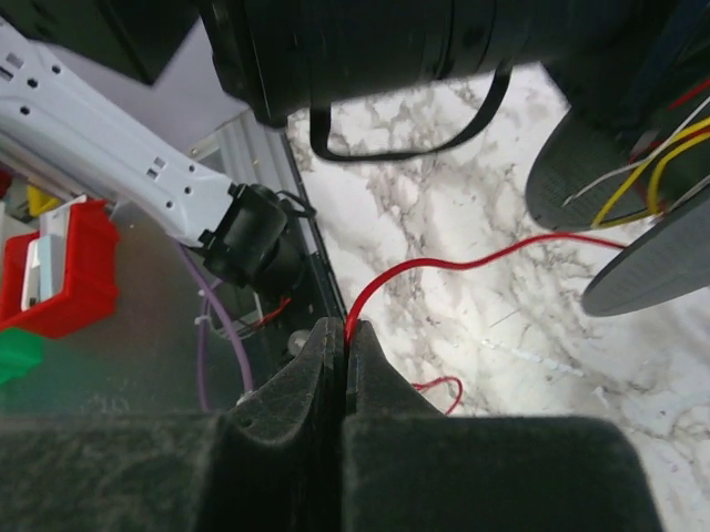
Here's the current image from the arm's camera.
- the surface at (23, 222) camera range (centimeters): 70.8
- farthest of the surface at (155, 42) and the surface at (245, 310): surface at (245, 310)
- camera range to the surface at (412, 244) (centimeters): 50.4
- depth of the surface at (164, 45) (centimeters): 13.3
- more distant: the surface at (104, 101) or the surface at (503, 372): surface at (503, 372)
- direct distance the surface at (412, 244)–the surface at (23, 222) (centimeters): 58.2
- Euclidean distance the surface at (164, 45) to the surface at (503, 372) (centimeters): 36.8
